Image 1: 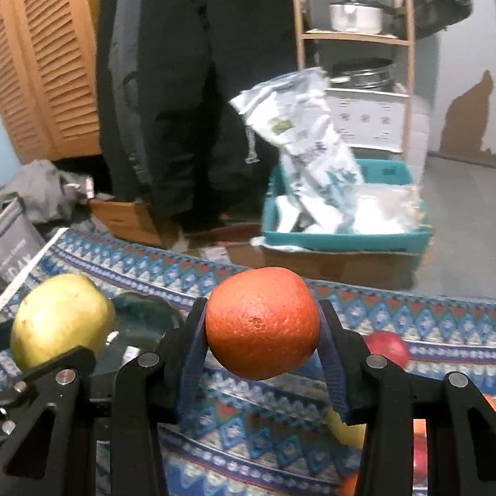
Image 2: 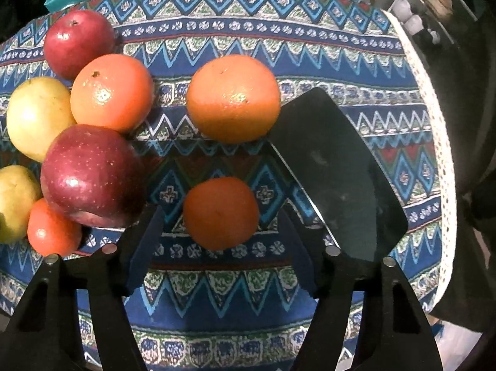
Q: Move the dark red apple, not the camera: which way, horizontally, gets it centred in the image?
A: right
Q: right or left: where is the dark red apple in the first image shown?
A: right
